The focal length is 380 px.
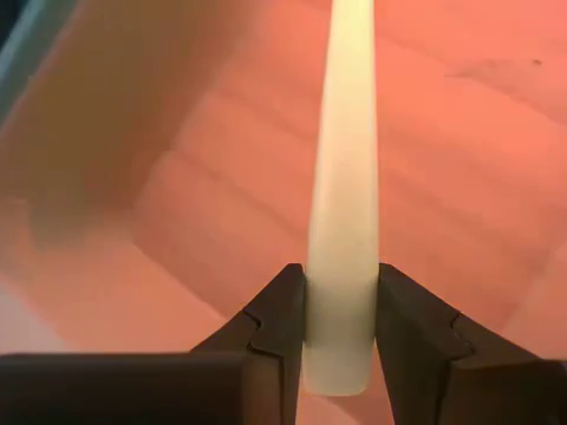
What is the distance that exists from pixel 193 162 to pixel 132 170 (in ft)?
0.100

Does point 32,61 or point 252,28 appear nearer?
point 32,61

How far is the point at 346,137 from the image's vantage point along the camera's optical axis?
0.319ft

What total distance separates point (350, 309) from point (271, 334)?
3.1 centimetres

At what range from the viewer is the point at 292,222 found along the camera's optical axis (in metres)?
0.169

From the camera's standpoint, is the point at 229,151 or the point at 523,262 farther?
the point at 229,151

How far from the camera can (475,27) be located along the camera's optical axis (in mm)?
155

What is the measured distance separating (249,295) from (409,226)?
0.075m

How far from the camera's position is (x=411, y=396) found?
0.236 feet

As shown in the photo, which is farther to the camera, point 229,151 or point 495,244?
point 229,151

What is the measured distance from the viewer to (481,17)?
0.507ft

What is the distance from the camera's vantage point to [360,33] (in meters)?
0.103

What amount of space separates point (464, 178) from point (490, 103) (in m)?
0.033

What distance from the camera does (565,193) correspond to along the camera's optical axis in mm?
138

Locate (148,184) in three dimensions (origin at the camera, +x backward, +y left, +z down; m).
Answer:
(-0.188, 0.065, -0.013)

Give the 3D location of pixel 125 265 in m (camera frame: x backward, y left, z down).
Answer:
(-0.190, 0.076, 0.025)

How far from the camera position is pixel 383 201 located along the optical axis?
0.158 m
